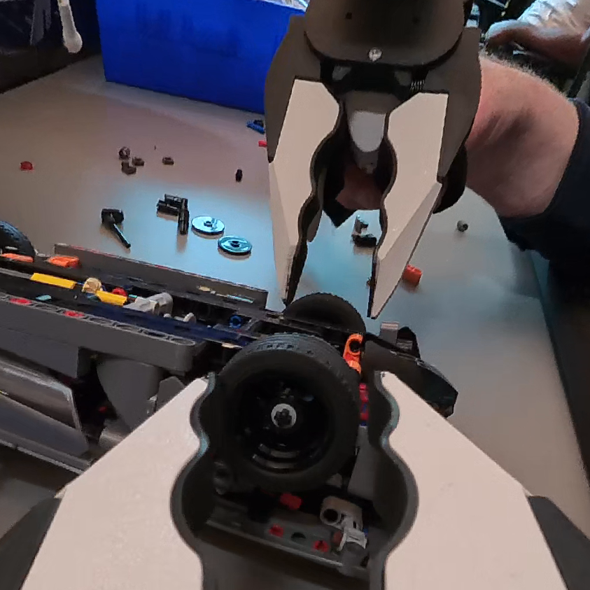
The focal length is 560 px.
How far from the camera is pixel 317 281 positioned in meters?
0.40

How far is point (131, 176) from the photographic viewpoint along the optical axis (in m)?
0.49

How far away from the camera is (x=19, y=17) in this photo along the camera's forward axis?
0.61 metres

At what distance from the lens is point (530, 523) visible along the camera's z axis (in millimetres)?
80

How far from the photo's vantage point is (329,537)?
0.541 ft

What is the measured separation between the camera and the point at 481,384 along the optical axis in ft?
1.10

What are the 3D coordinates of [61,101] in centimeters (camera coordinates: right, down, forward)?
(-22.5, -17.2, 60.6)

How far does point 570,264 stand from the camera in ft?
1.40

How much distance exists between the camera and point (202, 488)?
0.10 meters

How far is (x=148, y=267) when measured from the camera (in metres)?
0.24
